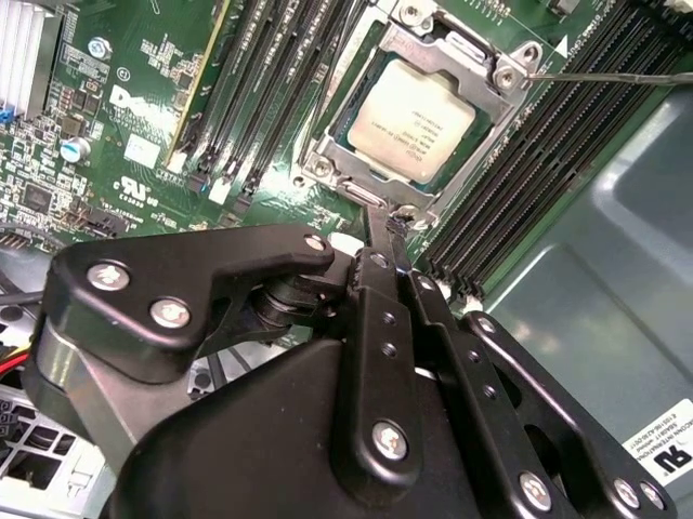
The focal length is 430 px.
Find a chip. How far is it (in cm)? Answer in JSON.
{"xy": [409, 124], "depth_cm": 17.6}
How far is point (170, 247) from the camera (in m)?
0.084
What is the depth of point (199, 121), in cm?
17.4
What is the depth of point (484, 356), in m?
0.097
